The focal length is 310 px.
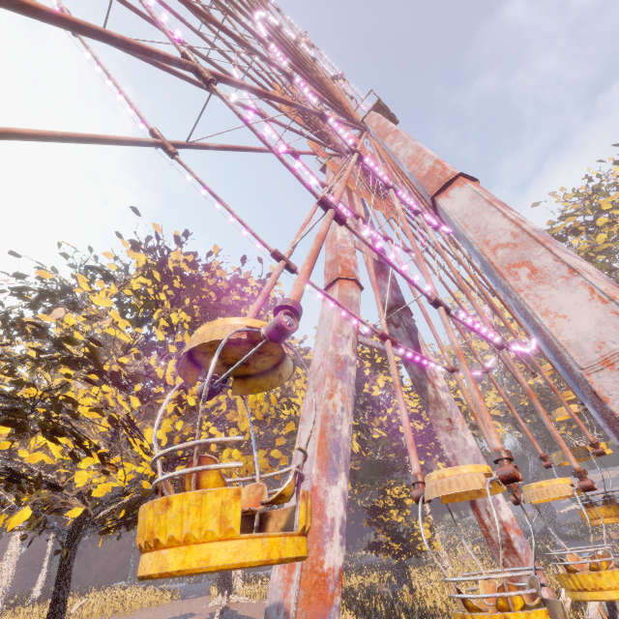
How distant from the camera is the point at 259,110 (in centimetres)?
1466

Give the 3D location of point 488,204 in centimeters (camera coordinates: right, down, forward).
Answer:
(491, -287, 848)

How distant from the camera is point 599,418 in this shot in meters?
4.55

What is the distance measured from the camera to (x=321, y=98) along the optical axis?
15.8m

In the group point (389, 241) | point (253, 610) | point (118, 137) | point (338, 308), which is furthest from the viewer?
point (253, 610)

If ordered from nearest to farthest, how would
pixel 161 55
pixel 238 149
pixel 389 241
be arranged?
1. pixel 161 55
2. pixel 238 149
3. pixel 389 241

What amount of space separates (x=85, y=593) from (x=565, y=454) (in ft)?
208

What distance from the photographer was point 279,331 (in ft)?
12.6

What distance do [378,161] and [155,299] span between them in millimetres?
13863

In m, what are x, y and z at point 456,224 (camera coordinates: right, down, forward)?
(4.36, -2.52, 9.20)

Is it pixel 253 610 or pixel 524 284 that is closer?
pixel 524 284

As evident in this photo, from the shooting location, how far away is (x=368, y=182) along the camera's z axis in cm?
2138

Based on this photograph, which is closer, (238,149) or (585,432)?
(238,149)

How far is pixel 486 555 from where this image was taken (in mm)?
38375

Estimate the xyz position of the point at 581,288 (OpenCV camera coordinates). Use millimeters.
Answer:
(4642, -355, 5277)

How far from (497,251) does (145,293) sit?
549 inches

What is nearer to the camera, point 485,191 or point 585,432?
point 485,191

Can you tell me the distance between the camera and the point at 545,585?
17.7 ft

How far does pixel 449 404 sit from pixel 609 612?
347 inches

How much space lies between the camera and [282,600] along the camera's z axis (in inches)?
258

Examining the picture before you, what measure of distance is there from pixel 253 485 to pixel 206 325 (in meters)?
2.22

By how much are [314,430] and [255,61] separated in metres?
22.4

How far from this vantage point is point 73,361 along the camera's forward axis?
7832 mm
